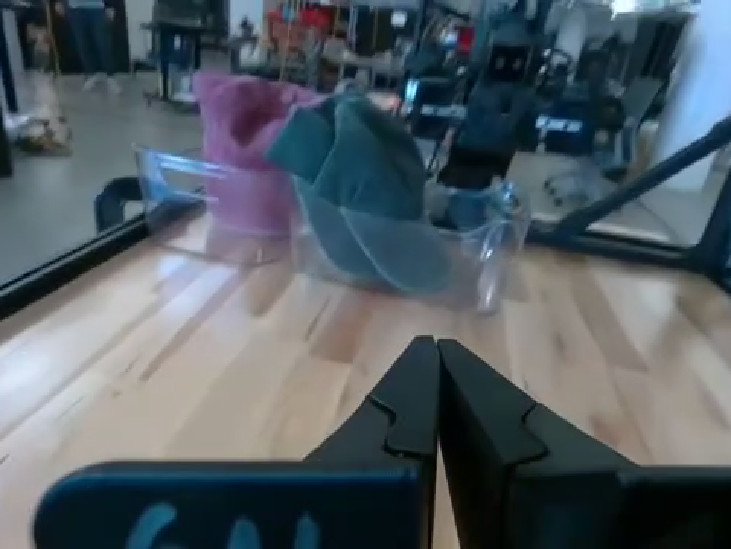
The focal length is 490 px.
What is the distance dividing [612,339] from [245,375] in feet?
1.160

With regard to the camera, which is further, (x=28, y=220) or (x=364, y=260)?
(x=28, y=220)

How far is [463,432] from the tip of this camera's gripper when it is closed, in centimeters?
3.1

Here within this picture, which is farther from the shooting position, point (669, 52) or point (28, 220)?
point (669, 52)

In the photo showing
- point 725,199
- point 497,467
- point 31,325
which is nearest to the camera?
point 497,467

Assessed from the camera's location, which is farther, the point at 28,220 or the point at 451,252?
the point at 28,220

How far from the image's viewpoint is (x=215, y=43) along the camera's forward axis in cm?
411.0

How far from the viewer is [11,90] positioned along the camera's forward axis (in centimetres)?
348.3

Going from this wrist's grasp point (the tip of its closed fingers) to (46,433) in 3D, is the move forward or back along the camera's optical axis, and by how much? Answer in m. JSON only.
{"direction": "forward", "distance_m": 0.207}

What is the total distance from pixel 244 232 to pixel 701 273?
657 millimetres

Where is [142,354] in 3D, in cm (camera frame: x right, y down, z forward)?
(-17.0, 6.1, 38.8)

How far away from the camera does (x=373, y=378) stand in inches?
15.25

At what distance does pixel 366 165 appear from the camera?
0.458 meters

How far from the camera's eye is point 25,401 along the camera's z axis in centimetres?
33.6

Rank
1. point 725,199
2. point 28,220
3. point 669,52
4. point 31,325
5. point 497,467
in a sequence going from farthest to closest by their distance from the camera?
point 669,52, point 28,220, point 725,199, point 31,325, point 497,467

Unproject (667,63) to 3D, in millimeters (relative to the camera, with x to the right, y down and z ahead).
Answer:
(2275, -1589, 3539)

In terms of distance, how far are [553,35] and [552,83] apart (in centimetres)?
5.1

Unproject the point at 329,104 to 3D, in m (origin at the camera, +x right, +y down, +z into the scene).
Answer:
(-0.034, -0.163, 0.479)

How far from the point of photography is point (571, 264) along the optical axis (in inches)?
25.48

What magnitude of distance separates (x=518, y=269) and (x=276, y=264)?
29.9cm

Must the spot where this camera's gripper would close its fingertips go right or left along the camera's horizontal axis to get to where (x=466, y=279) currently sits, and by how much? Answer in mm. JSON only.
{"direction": "right", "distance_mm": 85}

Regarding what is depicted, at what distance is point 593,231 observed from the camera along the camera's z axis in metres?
0.750

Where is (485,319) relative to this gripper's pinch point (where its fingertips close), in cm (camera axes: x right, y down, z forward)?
(10.2, 2.5, 37.7)

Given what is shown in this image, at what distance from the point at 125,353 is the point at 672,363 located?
0.481 meters

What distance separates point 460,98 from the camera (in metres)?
0.537

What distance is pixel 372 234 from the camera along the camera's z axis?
482mm

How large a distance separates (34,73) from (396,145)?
4159mm
